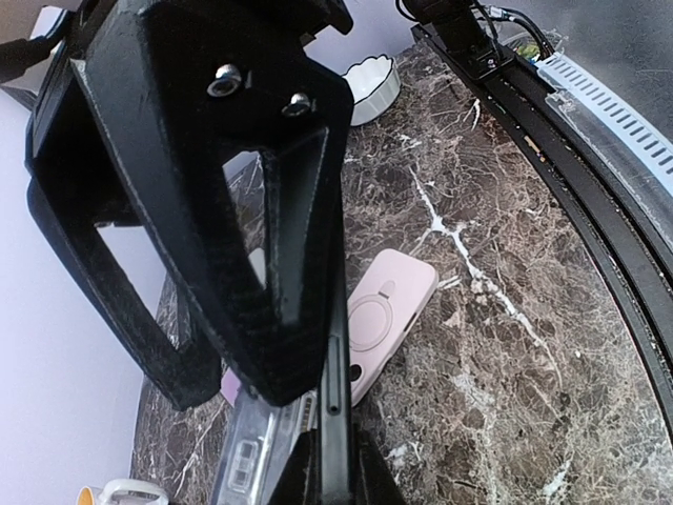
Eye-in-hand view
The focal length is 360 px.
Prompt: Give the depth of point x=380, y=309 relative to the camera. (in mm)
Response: 324 millimeters, roughly.

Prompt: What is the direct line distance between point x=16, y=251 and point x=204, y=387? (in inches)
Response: ~27.5 inches

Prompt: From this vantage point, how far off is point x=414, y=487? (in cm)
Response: 22.8 centimeters, roughly.

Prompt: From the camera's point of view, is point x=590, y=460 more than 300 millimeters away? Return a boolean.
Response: false

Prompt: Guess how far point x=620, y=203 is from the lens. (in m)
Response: 0.225 meters.

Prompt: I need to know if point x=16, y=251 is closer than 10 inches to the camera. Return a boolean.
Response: false

